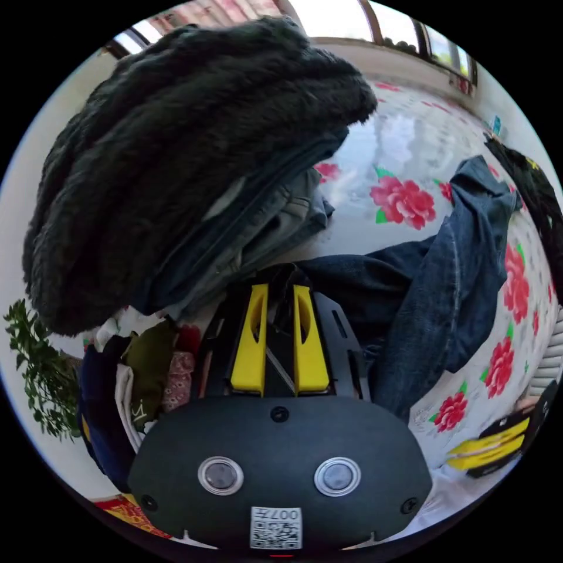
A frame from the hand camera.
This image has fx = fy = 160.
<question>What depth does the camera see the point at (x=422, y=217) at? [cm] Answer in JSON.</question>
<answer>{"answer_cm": 22.3}</answer>
